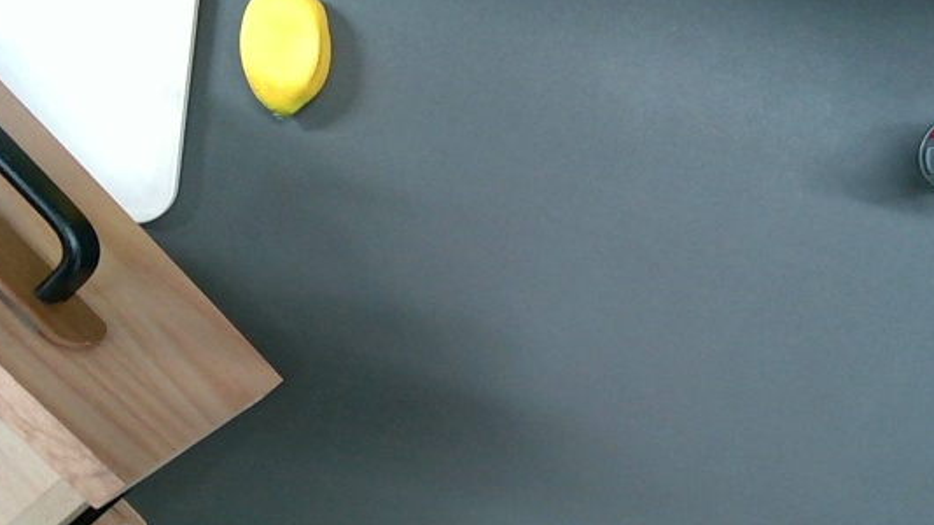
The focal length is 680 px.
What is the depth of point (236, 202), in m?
0.51
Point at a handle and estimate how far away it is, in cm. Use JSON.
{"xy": [76, 235], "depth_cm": 25.0}
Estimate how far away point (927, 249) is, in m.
0.51
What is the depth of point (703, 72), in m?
0.48
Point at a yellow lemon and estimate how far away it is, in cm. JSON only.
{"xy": [285, 35], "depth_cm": 44.4}
